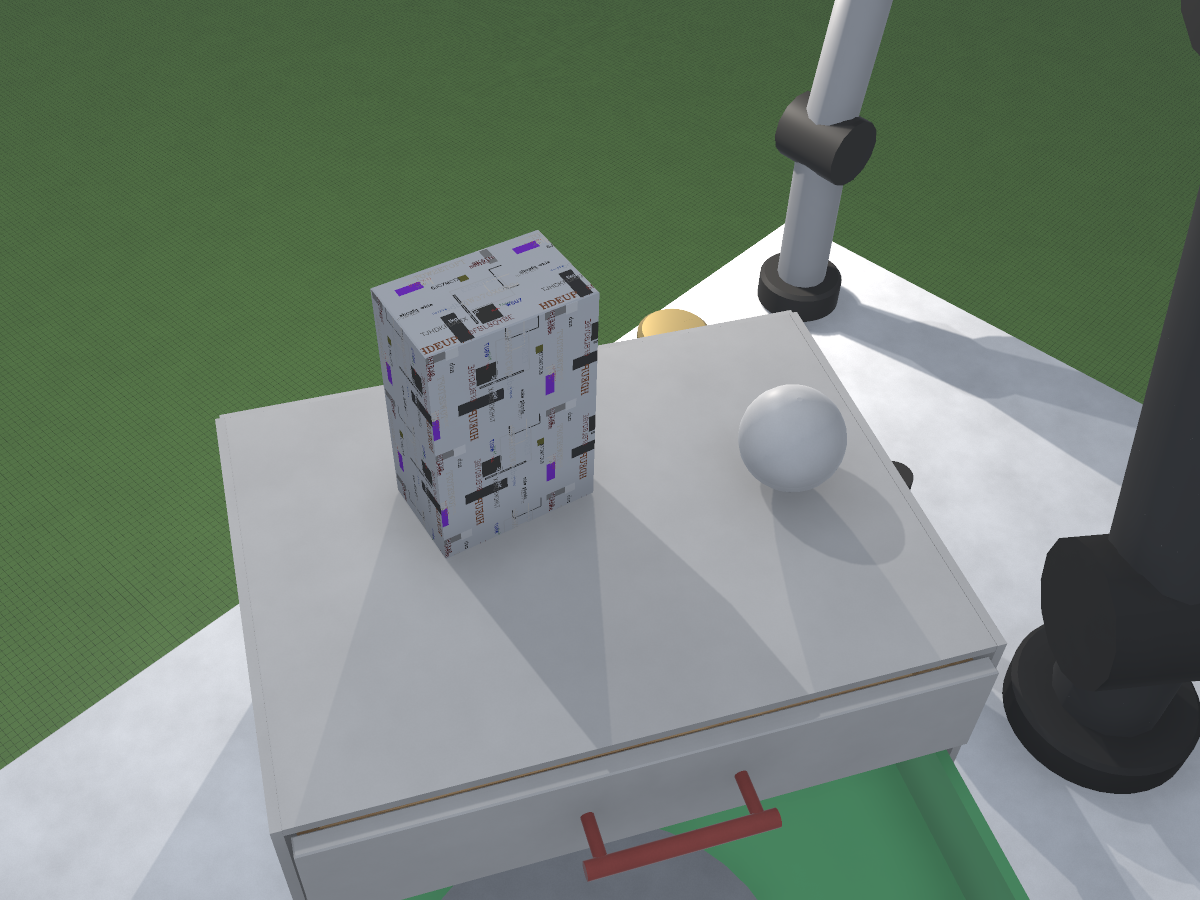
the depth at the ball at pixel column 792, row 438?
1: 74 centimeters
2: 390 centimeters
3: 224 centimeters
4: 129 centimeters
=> 1: 74 centimeters
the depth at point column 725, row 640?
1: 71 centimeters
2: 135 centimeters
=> 1: 71 centimeters
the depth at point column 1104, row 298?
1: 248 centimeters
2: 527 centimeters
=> 1: 248 centimeters
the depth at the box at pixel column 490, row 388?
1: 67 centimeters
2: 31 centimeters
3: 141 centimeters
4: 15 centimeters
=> 1: 67 centimeters
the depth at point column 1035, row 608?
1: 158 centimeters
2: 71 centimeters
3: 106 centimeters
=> 3: 106 centimeters
